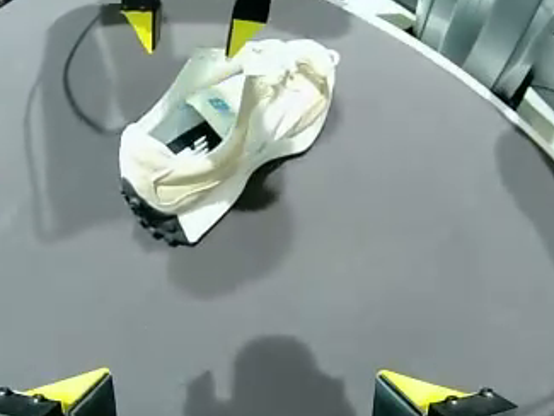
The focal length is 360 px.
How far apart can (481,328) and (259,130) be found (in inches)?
11.32

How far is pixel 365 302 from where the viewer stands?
312 mm

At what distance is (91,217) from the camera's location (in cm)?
33.8

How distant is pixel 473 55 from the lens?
0.688 m

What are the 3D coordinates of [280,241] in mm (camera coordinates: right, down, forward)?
(3, 31, 338)

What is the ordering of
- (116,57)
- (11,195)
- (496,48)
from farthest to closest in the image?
(496,48) > (116,57) > (11,195)

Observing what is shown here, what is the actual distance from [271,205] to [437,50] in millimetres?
702

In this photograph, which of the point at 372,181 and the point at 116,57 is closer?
the point at 372,181

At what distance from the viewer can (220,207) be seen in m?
0.342

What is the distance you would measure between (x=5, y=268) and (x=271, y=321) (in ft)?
0.944

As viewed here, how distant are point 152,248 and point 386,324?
228 millimetres

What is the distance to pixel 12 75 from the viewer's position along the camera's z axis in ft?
1.514

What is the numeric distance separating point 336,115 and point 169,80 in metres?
0.220

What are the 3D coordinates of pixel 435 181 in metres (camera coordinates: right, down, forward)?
(0.182, -0.034, 0.387)

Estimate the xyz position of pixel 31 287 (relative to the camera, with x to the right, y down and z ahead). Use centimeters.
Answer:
(-24.7, 7.4, 29.6)

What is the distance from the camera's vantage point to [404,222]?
35.7 centimetres

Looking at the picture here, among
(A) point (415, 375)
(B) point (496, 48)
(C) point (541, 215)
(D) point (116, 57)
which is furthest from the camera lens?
(B) point (496, 48)

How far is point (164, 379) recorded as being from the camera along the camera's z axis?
26.8cm

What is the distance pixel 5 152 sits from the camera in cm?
37.9

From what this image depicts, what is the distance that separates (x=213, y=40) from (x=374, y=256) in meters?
0.386

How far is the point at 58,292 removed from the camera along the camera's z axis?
11.67 inches

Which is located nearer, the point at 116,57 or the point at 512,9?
the point at 116,57

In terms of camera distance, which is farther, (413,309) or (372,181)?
(372,181)
